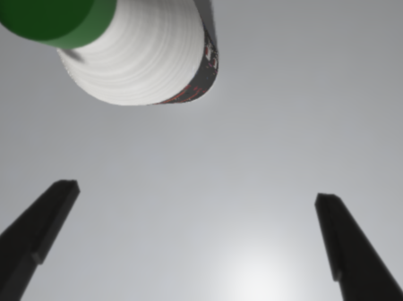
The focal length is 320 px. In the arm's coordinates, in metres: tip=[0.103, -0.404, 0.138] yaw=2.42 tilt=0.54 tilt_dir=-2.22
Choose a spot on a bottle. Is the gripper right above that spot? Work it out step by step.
Bottle: at (137, 36)
Where the gripper would land: (226, 128)
Gap right in the picture ~ -0.025 m
Gap up in the picture ~ 0.046 m
Picture right, in the arm's axes = (cos(yaw), sin(yaw)) = (cos(2.42), sin(2.42)) = (-0.751, 0.661)
Picture up, in the arm's axes = (-sin(yaw), cos(yaw)) = (-0.661, -0.751)
Move = gap right * picture right + gap up * picture up = -0.025 * (-0.751, 0.661) + 0.046 * (-0.661, -0.751) = (-0.012, -0.051) m
New position = tip + move = (0.103, -0.404) + (-0.012, -0.051) = (0.091, -0.455) m
Length of the move = sqrt((-0.012)**2 + (-0.051)**2) = 0.052 m
Lined up (within 0.02 m)? 0.052 >= 0.02, so no
